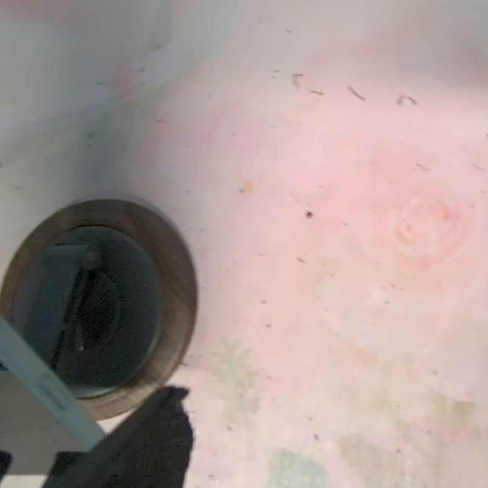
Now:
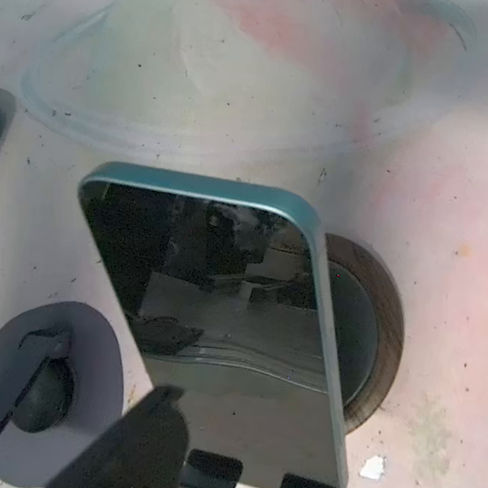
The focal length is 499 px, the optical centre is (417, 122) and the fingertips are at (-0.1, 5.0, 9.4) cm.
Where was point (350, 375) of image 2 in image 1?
[139, 338]
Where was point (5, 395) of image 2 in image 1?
out of view
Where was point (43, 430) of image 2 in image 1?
out of view
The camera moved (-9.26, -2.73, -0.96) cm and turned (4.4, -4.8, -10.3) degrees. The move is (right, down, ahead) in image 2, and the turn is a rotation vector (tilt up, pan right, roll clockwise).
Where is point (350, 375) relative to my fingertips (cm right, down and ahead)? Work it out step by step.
Same point in image 1: (139, 338)
Lens distortion: small
With the camera's turn undone = (139, 338) rotated by (-4.4, 4.8, 10.3) degrees = (147, 324)
Disparity in x = 147 − 350 = -203 px
Pixels from centre = 147 − 417 = -270 px
Depth = (focal length × move right − pixels from centre × move ahead) / disparity = (499 × (-9.26) − (-270) × (-0.96)) / (-203) = (-4620.74 − 259.2) / (-203) = -4879.94 / (-203) = 24.0 cm
Right of the camera ≈ -3.2 cm
Down from the camera ≈ 11.4 cm
Offset = (right, down, depth) − fingertips = (-3.2, 11.4, 24.0) − (-0.1, 5.0, 9.4) = (-3.1, 6.4, 14.6) cm
Between the fingers? no
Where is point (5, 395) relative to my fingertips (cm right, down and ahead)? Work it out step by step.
Same point in image 1: out of view, so can't triangulate
Depth by eye ≈ 23.6 cm
Right of the camera ≈ -19.6 cm
Down from the camera ≈ 12.1 cm
Offset = (right, down, depth) − fingertips = (-19.6, 12.1, 23.6) − (-0.1, 5.0, 9.4) = (-19.5, 7.1, 14.2) cm
Between the fingers? no
